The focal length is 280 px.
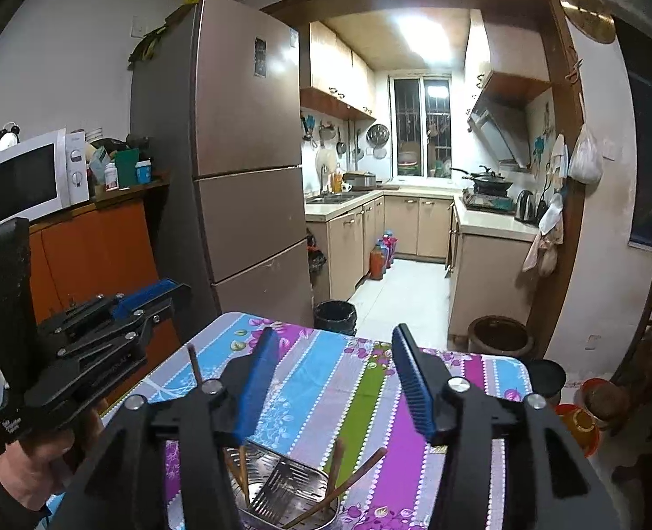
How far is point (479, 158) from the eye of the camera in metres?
2.581

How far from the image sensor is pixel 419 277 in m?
2.627

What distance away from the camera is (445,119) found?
278.8cm

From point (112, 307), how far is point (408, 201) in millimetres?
2933

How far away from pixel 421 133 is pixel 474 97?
55.01 inches

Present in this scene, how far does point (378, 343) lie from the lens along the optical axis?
1.904 ft

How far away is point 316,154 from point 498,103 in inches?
67.40

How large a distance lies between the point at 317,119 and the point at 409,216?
1.403 meters

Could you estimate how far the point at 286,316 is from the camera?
1233 mm

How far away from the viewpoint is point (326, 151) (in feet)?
8.766

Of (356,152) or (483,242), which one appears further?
(356,152)

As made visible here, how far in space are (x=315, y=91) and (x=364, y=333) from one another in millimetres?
1766

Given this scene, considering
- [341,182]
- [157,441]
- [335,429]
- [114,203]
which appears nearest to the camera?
[157,441]

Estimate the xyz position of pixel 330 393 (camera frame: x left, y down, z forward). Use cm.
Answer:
(-0.6, 23.1, 45.7)

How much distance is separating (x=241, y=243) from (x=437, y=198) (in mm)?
2350

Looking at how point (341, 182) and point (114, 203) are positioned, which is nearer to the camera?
point (114, 203)

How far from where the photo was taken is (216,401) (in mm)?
76

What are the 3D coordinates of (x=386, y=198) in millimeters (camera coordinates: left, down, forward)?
(-654, -730, 2883)

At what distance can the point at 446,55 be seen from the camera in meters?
2.004

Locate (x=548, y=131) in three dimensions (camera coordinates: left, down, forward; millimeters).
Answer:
(-1278, -787, 1051)

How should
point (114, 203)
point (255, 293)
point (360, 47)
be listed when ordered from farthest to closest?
1. point (360, 47)
2. point (255, 293)
3. point (114, 203)

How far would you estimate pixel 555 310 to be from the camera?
99.2 cm

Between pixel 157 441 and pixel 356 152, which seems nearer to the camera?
pixel 157 441
